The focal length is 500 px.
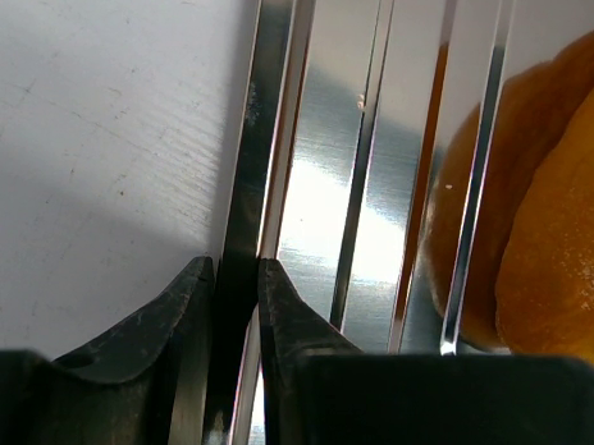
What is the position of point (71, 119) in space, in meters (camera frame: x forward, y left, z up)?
(0.132, 0.062, 0.028)

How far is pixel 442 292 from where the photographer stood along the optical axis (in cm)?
17.9

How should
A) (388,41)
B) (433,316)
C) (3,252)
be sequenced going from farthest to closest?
(433,316) → (388,41) → (3,252)

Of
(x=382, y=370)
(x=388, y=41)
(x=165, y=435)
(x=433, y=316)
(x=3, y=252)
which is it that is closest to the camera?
(x=382, y=370)

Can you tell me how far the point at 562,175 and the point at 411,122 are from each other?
5.1cm

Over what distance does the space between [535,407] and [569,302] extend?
14.1 cm

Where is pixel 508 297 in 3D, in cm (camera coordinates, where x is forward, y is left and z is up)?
(17.0, -6.9, -2.4)

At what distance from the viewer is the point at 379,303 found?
17.1 centimetres

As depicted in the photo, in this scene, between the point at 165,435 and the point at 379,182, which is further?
the point at 379,182

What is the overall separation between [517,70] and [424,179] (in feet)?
0.163

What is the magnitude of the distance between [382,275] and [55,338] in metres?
0.103

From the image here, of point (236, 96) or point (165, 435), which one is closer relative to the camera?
point (165, 435)

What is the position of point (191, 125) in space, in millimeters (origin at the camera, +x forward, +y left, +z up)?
(143, 31, 28)

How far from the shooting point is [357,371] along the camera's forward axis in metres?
0.034

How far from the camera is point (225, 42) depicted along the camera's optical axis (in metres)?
0.143

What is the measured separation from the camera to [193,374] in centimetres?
9.9

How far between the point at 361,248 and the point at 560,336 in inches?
2.51

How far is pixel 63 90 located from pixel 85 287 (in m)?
0.055

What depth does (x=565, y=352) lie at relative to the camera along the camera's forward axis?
156mm

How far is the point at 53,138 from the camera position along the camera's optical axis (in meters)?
0.131

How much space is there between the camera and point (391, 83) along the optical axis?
0.161 metres

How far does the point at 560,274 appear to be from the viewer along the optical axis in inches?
6.28

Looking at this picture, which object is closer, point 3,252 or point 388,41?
point 3,252
